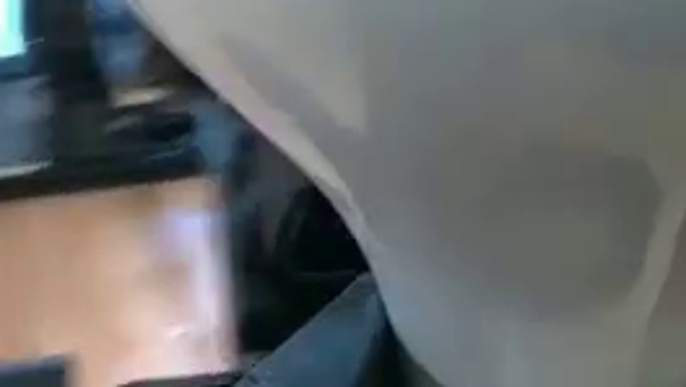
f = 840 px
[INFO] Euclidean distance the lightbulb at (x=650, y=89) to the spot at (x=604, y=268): 1.9 centimetres
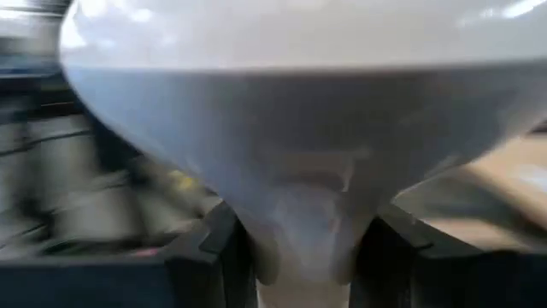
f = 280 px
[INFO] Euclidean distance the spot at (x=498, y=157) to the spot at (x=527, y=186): 21.5 centimetres
